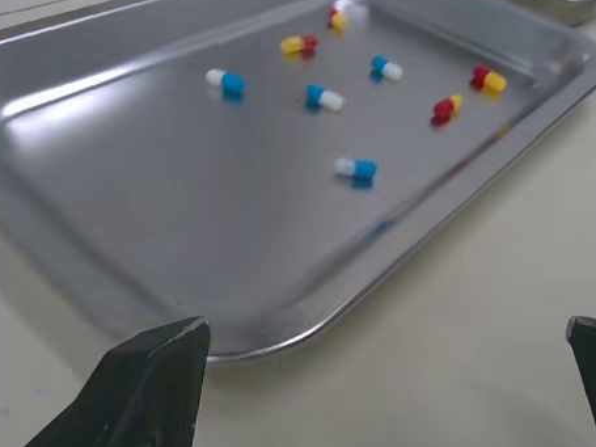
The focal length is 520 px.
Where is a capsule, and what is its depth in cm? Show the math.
Position in the image: (322, 97)
Edges: (307, 92), (342, 104)
Size in the image = sqrt((342 - 307)^2 + (104 - 92)^2) = 37 px
Actual size ≈ 1.9 cm
Distance = focal length * actual size / size in the image = 520 * 1.9 / 37 = 26.7 cm
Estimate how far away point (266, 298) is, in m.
0.174
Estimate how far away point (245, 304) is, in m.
0.172
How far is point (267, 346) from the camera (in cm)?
13.2
